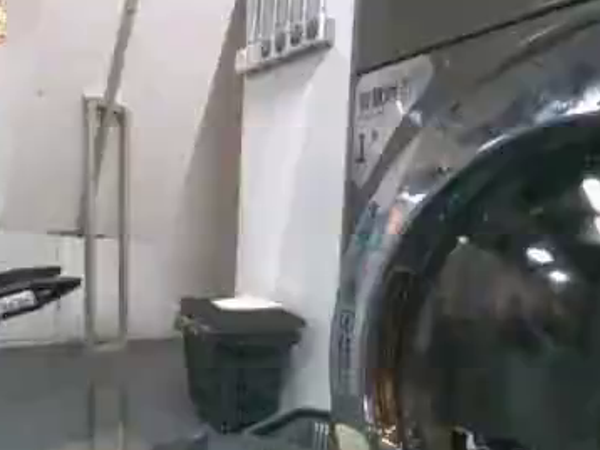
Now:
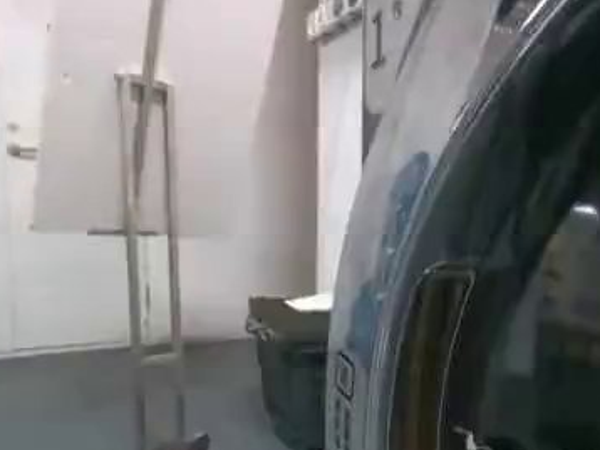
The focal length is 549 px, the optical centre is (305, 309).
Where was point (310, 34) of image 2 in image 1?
[238, 68]
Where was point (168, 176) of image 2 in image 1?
[121, 187]
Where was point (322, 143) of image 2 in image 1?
[245, 163]
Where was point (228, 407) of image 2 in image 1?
[152, 398]
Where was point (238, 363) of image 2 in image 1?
[153, 361]
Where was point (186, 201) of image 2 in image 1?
[134, 209]
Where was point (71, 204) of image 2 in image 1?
[35, 207]
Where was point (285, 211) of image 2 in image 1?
[198, 220]
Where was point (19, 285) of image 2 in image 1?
out of view
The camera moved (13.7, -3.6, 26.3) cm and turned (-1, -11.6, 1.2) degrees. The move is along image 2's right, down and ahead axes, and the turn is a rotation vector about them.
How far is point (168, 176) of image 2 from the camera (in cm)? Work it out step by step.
Same point in image 1: (121, 187)
Lens distortion: small
Without the rotation = (121, 187) rotated by (1, 11.6, -1.2) degrees = (235, 185)
Parallax in x = 235 - 168 = 67 px
Pixels from centre = 235 - 305 = -70 px
Depth = (focal length * move right - pixels from centre * move ahead) / parallax = (549 * 13.7 - (-70) * 26.3) / 67 = (7521.3 - (-1841)) / 67 = 9362.3 / 67 = 139.7 cm
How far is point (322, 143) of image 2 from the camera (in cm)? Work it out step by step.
Same point in image 1: (245, 163)
Lens distortion: small
Without the rotation = (245, 163) rotated by (1, 11.6, -1.2) degrees = (353, 153)
Parallax in x = 353 - 322 = 31 px
Pixels from centre = 353 - 305 = 48 px
Depth = (focal length * move right - pixels from centre * move ahead) / parallax = (549 * 13.7 - 48 * 26.3) / 31 = (7521.3 - 1262.4) / 31 = 6258.9 / 31 = 201.9 cm
